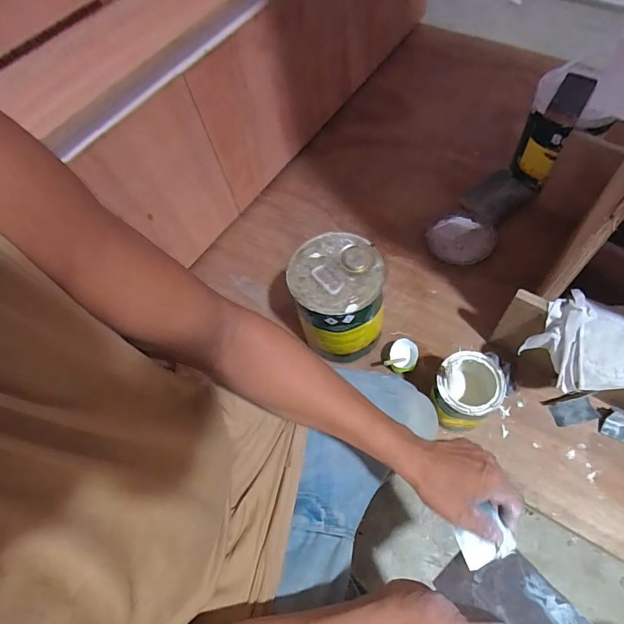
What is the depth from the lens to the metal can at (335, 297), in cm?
74.9
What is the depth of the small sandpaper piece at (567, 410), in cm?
71.1
